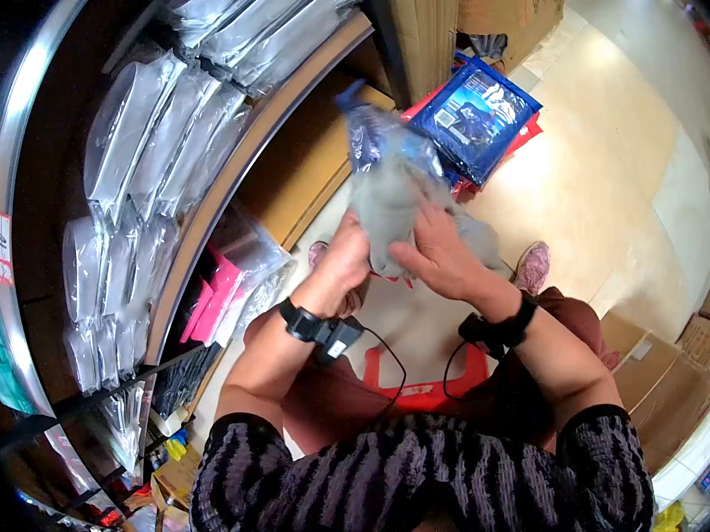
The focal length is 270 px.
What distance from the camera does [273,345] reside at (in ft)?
1.024

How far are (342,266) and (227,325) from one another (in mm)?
608

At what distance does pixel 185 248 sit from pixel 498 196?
811 millimetres

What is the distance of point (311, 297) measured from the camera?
1.028 feet

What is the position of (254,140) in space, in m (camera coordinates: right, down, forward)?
(-0.154, -0.191, 0.363)

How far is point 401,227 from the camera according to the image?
0.264 meters

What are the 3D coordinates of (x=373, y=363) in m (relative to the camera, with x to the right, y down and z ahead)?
(0.053, 0.290, 0.776)

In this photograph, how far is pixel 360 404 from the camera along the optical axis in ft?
1.495

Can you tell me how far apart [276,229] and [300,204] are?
4.19 inches

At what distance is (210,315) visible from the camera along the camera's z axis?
66.5 cm

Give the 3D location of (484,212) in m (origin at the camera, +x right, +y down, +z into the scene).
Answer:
(0.383, -0.163, 0.739)

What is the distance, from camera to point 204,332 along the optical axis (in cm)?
69.7

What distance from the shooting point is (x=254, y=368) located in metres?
0.307

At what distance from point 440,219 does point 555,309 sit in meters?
0.270

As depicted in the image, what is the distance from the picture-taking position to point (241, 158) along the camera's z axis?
370 millimetres

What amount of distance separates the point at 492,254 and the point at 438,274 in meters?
0.182

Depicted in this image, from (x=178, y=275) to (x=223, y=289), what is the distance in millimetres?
188

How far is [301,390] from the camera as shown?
456mm
